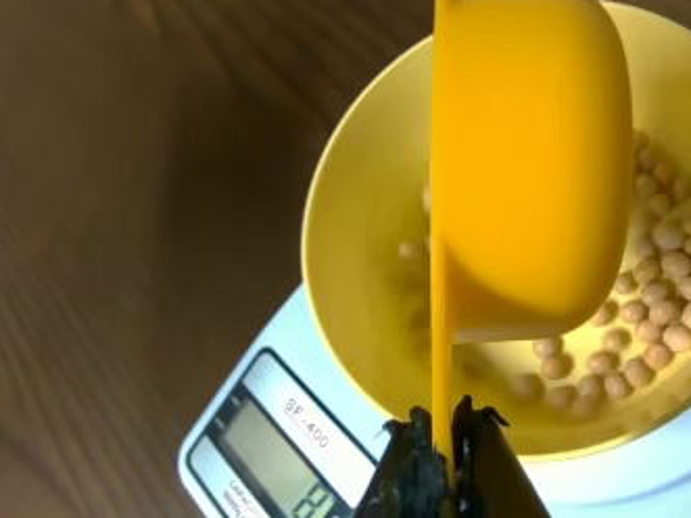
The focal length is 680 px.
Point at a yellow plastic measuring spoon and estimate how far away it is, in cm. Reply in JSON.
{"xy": [531, 90], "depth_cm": 9.7}
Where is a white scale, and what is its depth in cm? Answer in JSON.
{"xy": [287, 441], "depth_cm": 23.6}
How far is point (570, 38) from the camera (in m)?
0.099
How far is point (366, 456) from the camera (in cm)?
22.1
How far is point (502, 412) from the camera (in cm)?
18.0
